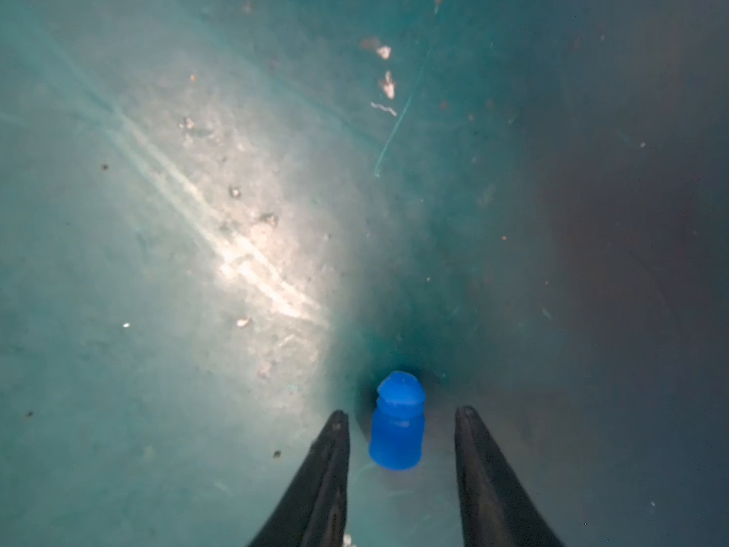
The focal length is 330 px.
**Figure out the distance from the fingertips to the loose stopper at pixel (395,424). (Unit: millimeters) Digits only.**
4

